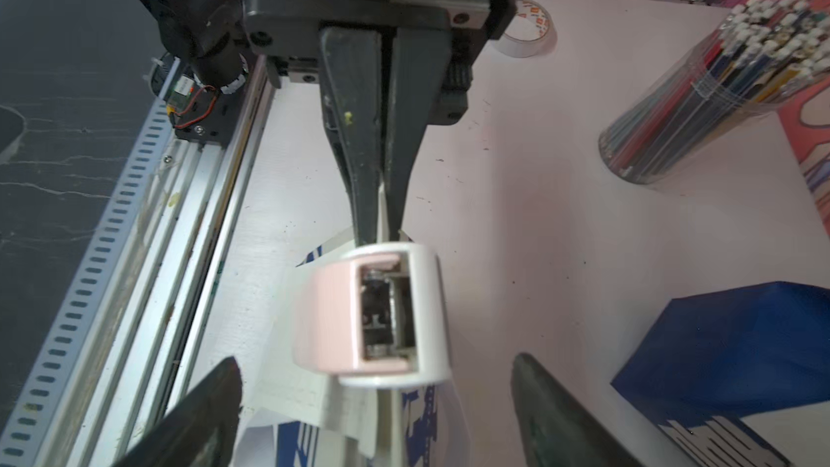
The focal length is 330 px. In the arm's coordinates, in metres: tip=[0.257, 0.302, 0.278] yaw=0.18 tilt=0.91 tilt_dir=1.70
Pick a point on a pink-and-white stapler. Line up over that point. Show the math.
Pink-and-white stapler: pixel (372, 314)
Where the gripper would land: (382, 373)
Error right in the image: about -0.004 m
Error up in the image: about 0.013 m
Image right, in the arm's axes = (cos(yaw), sin(yaw)) = (cos(0.18), sin(0.18)) = (0.984, 0.179)
Image up, in the arm's axes = (-sin(yaw), cos(yaw)) = (-0.179, 0.984)
Move = error right * image right + error up * image up = -0.004 * (0.984, 0.179) + 0.013 * (-0.179, 0.984) = (-0.006, 0.012) m
Target = tip + move = (0.257, 0.302) + (-0.006, 0.012) = (0.251, 0.314) m
Length of the move = sqrt((-0.006)^2 + 0.012^2) = 0.013 m
Already lined up (within 0.02 m)? 0.013 < 0.02, so yes
